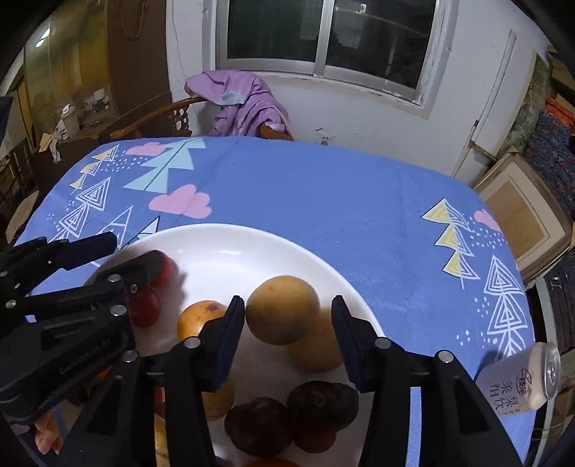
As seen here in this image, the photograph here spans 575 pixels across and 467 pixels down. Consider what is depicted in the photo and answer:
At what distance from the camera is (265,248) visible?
169mm

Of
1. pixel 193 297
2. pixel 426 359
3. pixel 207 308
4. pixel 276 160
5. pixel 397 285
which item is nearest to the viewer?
pixel 426 359

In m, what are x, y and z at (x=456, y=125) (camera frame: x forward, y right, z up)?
(0.774, 0.869, 0.621)

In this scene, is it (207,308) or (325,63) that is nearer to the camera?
(207,308)

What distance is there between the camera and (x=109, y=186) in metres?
0.250

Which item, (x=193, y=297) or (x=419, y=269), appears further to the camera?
(x=419, y=269)

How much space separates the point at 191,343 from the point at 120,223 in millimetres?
228

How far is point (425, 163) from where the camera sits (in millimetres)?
1006

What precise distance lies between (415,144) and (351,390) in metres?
1.219

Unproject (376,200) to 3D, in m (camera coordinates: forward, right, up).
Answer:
(0.257, 0.109, 0.055)

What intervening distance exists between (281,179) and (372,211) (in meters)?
0.116

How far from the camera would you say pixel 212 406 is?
9.3 centimetres

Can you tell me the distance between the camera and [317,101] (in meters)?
0.903

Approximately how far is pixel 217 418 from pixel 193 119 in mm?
1327

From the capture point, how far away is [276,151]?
295 millimetres

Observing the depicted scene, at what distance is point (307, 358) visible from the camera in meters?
0.122

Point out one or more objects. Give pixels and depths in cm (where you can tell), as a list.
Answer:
- yellow-tan fruit (282, 309): 11.0 cm
- drink can (521, 377)
- orange-yellow fruit (201, 320)

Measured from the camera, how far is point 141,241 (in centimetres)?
15.7
